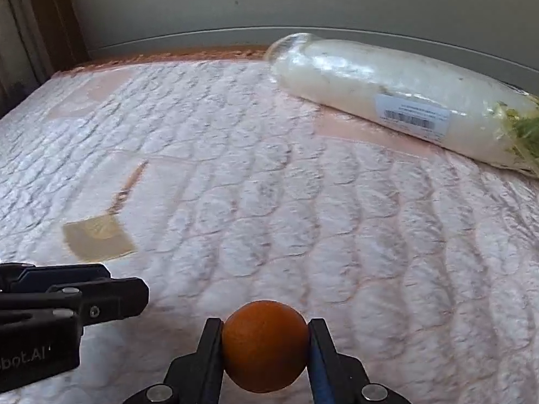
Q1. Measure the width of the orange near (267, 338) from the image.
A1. Roughly 2.8 cm.

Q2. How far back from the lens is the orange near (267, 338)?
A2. About 10.1 cm from the camera.

